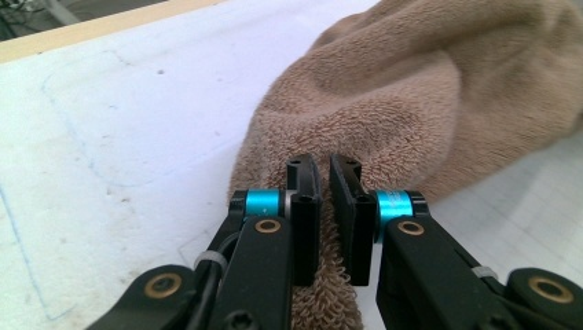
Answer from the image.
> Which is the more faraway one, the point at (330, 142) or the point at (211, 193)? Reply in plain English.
I'd go with the point at (211, 193).
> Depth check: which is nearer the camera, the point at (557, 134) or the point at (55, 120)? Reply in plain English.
Should be the point at (557, 134).
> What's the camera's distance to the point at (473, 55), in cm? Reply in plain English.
15.9cm, roughly.
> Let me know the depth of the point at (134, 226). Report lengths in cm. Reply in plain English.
Looks like 19.3cm.
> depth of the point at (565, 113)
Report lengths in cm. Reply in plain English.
That's 16.4cm.
